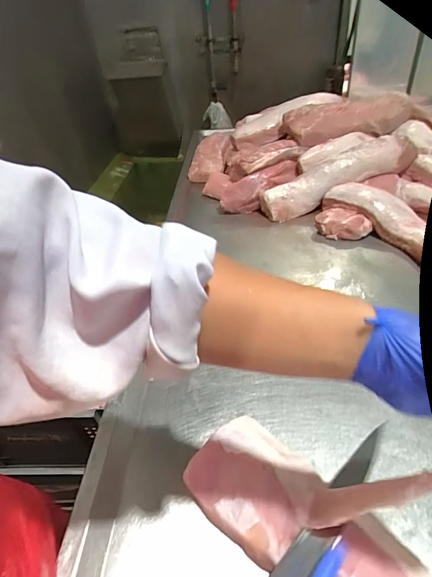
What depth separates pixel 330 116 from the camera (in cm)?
107.5

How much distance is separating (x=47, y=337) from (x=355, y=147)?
3.429 feet

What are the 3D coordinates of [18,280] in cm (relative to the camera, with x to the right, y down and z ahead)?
(-11.9, -0.5, 20.6)

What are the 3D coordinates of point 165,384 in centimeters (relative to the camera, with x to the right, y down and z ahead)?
(-8.6, 16.5, 58.5)

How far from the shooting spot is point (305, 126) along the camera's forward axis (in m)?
1.070

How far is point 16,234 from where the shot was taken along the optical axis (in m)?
0.199

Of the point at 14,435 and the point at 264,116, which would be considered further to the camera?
the point at 264,116

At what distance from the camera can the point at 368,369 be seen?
0.232 metres

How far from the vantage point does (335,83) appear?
84.69 inches

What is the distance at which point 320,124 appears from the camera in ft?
3.476

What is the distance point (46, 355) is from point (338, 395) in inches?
18.53

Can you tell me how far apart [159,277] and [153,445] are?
37.1 centimetres

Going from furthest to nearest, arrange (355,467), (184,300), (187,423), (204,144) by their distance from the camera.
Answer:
(204,144) → (187,423) → (355,467) → (184,300)

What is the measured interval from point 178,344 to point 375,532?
0.328 metres

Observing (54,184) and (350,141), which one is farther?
(350,141)

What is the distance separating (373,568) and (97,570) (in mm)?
309

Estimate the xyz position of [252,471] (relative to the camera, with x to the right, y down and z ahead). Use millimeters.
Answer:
(46, 229, 426)

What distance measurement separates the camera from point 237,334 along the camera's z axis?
9.57 inches

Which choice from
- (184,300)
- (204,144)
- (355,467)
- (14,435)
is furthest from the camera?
(204,144)

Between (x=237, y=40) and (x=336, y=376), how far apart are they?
246.0cm

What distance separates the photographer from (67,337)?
24.5 cm

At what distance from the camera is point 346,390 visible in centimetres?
55.9

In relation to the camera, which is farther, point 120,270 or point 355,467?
point 355,467
